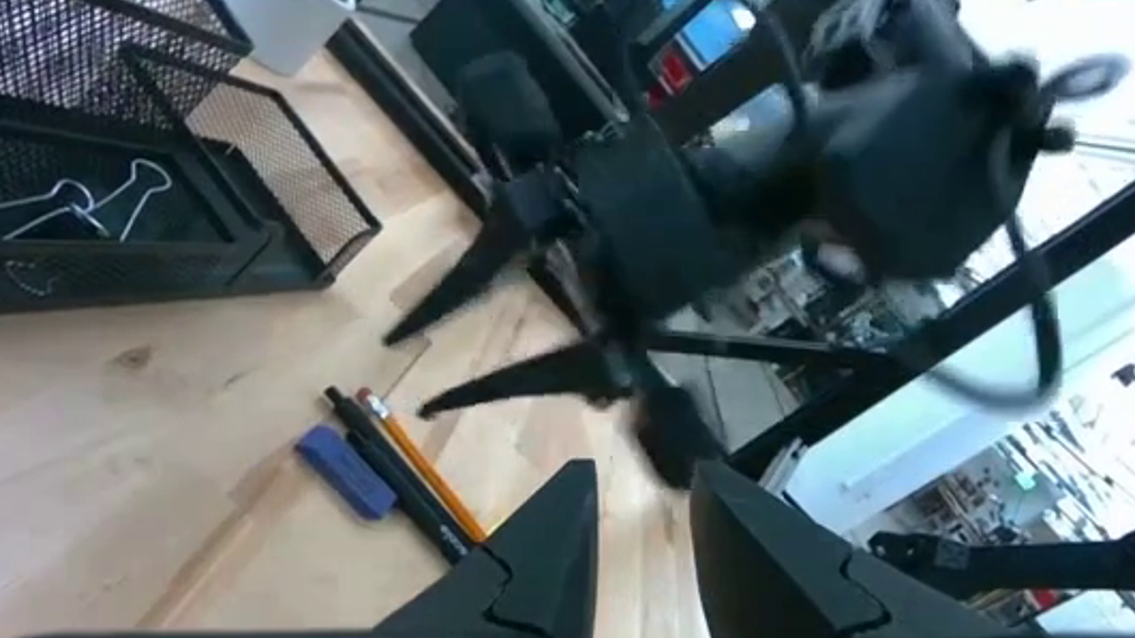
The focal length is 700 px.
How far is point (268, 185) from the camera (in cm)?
40.8
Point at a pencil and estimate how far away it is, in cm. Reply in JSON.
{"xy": [375, 405], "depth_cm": 36.9}
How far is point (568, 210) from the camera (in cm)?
27.1
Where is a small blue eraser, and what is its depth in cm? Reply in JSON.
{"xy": [328, 454], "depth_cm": 31.5}
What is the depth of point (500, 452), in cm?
45.6
